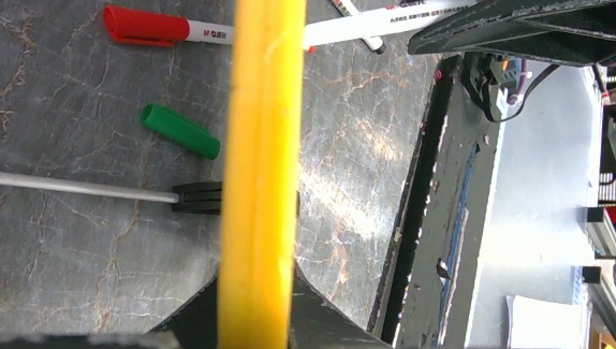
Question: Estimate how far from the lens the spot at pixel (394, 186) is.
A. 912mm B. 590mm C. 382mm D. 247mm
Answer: C

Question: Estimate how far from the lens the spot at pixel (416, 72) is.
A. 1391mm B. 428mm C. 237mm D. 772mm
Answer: B

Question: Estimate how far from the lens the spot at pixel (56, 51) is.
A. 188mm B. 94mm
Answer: A

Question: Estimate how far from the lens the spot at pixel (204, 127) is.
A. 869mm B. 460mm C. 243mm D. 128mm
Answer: C

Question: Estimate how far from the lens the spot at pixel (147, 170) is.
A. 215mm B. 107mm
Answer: A

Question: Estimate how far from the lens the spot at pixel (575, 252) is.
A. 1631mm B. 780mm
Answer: B

